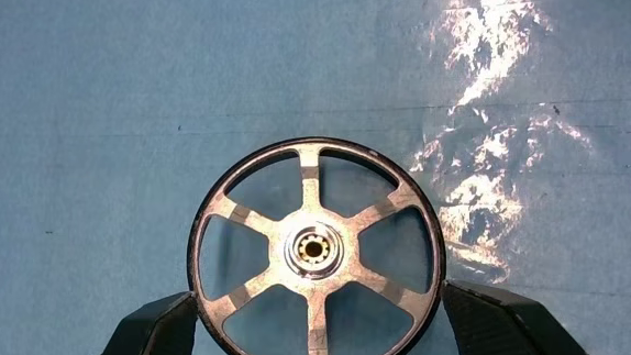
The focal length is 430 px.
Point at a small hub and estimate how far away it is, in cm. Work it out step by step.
Position in the image: (314, 247)
Edge pixels: (289, 264), (340, 239)
Apparent size = sqrt((340 - 289)^2 + (264 - 239)^2) = 57 px
True size: about 1.7 cm
Depth = focal length * true size / apparent size = 430 * 1.7 / 57 = 12.8 cm
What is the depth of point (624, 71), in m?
0.134
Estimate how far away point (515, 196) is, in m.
0.141
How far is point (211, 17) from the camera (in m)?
0.183
